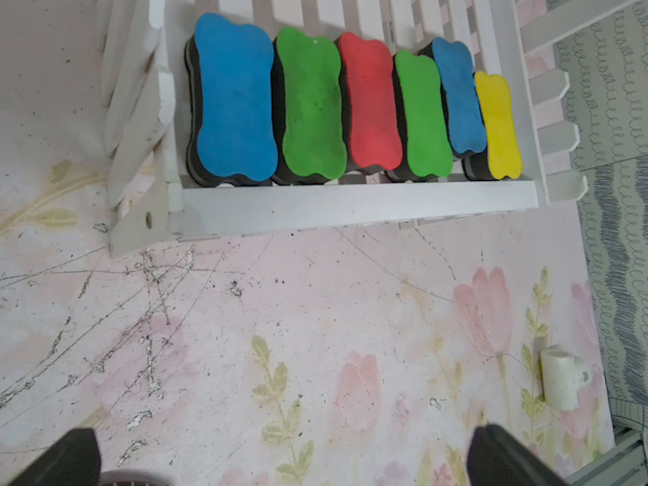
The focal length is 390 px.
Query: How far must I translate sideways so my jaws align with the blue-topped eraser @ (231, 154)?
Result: Left by 2.3 cm.
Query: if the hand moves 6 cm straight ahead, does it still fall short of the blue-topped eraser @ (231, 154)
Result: Yep.
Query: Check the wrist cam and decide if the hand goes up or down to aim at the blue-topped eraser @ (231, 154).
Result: Up.
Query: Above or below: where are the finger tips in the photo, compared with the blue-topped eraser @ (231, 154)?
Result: Below.
